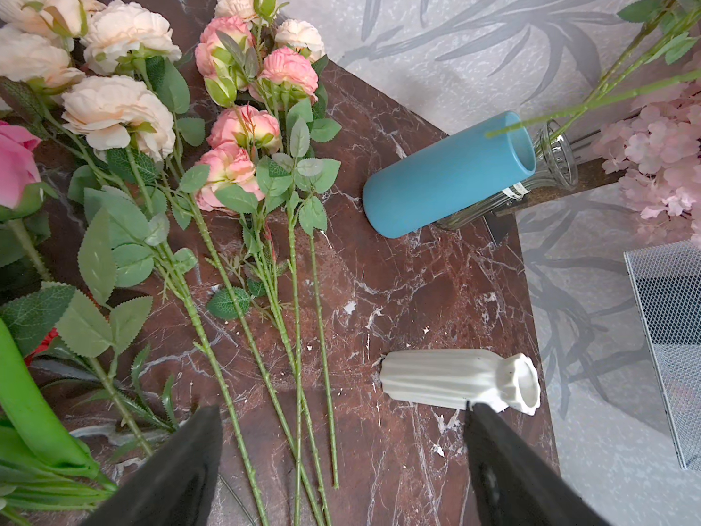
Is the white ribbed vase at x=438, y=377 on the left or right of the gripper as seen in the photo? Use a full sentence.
Horizontally, the white ribbed vase at x=438, y=377 is offset from the gripper to the right.
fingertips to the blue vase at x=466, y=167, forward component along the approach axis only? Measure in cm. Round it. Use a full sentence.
The gripper's remaining advance to be level with the blue vase at x=466, y=167 is 29 cm.
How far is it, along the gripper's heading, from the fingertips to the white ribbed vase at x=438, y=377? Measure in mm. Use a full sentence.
In the pointing direction, the distance still to close between the jaws and the white ribbed vase at x=438, y=377 is 191 mm.
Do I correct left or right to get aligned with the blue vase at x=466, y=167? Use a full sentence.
The blue vase at x=466, y=167 is positioned to the gripper's right.
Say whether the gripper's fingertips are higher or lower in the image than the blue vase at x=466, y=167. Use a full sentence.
The gripper's fingertips are lower in the image.
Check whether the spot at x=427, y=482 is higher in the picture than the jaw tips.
No.
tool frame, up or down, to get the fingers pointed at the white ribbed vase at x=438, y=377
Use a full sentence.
To aim directly at the white ribbed vase at x=438, y=377, the end effector must shift, in its own frame, down.
